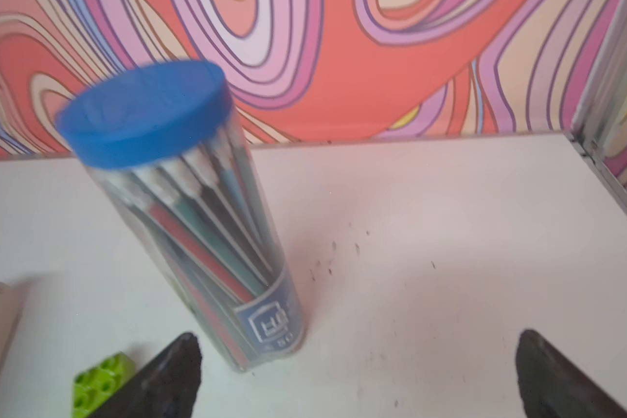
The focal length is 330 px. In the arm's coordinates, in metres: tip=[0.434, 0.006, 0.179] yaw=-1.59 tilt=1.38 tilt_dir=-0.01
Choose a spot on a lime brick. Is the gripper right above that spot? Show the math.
Lime brick: pixel (99, 384)
Going straight down, the gripper lands: below the image
Gap right in the image ≈ -0.193 m
Gap up in the image ≈ 0.046 m
Image right, in the arm's axes = (cos(yaw), sin(yaw)) = (cos(-1.59), sin(-1.59)) = (-0.019, -1.000)
Image up, in the arm's axes = (-sin(yaw), cos(yaw)) = (1.000, -0.019)
Move = gap right × image right + gap up × image up = -0.193 × (-0.019, -1.000) + 0.046 × (1.000, -0.019) = (0.050, 0.192) m
Target = tip + move = (0.434, 0.006) + (0.050, 0.192) = (0.484, 0.198) m
Distance to move = √(0.050² + 0.192²) = 0.198 m
Lined up (within 0.02 m)? 0.198 ≥ 0.02, so no
